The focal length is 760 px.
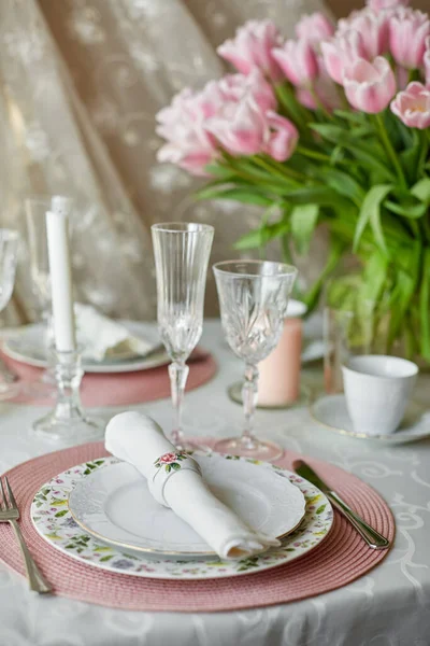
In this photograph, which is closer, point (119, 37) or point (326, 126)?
point (326, 126)

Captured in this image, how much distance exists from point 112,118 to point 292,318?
0.75 metres

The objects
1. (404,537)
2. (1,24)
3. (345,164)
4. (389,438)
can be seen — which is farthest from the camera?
(1,24)

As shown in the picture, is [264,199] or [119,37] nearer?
[264,199]

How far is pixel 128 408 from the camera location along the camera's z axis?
3.64 feet

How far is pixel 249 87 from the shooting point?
115 cm

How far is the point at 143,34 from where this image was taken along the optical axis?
1.66 m

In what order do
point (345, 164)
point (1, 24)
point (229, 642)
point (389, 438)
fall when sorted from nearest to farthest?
point (229, 642) < point (389, 438) < point (345, 164) < point (1, 24)

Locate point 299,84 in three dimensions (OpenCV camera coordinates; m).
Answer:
(0.13, -0.37, 1.19)

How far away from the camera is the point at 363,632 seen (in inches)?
26.0

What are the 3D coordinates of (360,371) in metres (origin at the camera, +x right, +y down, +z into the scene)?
(0.21, 0.07, 1.08)

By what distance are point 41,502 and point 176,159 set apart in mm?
678

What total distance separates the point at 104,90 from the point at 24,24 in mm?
216

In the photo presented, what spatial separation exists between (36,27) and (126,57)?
21 centimetres

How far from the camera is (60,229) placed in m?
0.98

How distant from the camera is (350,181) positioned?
119cm

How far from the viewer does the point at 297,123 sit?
4.07 ft

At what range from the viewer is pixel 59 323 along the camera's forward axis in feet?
3.30

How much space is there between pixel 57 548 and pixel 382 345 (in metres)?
0.70

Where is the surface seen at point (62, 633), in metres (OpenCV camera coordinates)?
(-0.12, 0.24, 0.58)

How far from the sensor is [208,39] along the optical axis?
5.58 ft

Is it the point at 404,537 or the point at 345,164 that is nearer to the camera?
the point at 404,537

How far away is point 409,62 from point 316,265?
77 cm
